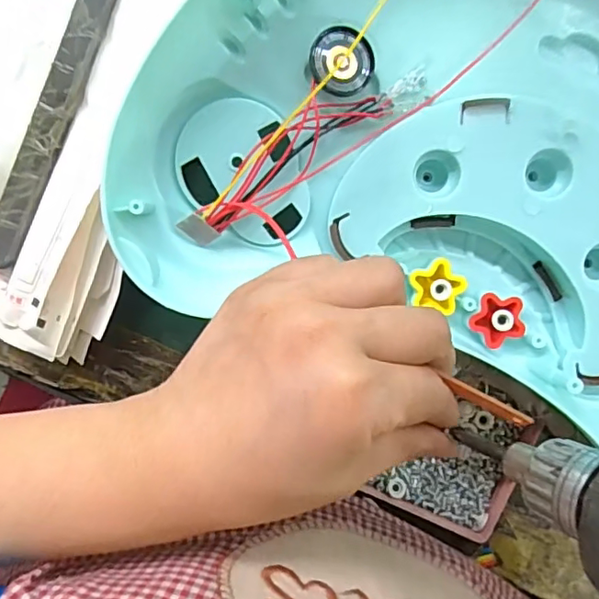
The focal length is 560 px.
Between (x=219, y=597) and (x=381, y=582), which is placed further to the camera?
(x=381, y=582)

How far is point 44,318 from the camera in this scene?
27.2 centimetres

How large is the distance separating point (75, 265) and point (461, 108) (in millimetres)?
193

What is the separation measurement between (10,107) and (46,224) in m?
0.06

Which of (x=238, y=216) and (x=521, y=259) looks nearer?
(x=238, y=216)

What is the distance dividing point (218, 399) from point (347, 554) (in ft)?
0.29

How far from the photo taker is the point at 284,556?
0.21 meters

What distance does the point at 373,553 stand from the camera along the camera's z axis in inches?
8.74

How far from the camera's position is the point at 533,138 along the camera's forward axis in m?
0.25

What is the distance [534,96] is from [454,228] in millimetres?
67

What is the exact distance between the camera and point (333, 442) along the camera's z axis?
16.3cm

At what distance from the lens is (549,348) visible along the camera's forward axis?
0.882 ft

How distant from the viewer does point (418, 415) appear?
0.586 ft

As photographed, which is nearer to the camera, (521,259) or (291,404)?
(291,404)

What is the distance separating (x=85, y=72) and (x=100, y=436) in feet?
0.59

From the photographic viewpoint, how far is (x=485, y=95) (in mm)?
244

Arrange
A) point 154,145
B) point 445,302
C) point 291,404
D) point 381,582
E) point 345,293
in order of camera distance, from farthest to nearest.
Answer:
point 445,302, point 154,145, point 381,582, point 345,293, point 291,404

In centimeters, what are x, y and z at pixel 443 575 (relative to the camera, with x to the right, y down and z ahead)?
(5.8, 11.2, 22.6)

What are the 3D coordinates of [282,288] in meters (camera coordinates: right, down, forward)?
(-0.006, -0.004, 0.188)

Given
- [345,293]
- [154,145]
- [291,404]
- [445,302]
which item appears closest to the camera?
[291,404]

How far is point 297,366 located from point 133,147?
0.12 m

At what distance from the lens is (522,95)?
242mm

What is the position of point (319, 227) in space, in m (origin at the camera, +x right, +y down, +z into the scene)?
(0.009, -0.033, 0.254)
